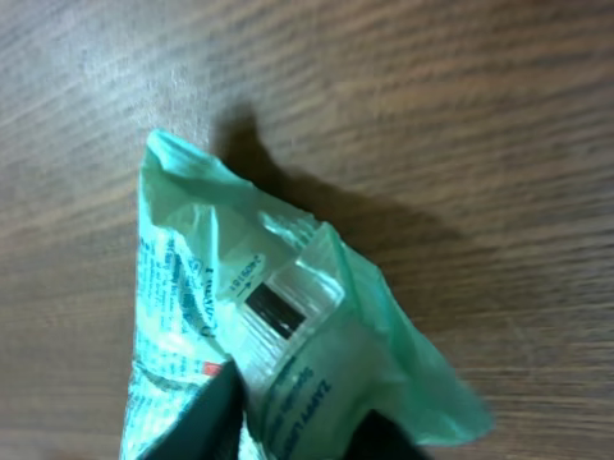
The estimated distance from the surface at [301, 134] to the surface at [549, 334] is 6.8 cm.
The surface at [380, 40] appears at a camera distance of 7.7 cm.
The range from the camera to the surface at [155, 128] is 9.9 cm.
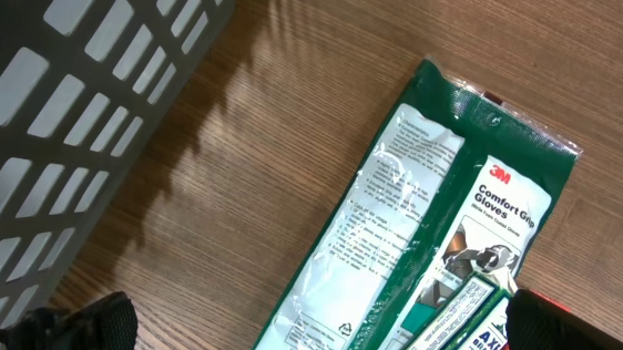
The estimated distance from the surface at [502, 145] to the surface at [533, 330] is 20.5 cm.
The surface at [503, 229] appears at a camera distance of 23.7 cm.
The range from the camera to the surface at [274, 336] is 22.8 cm.
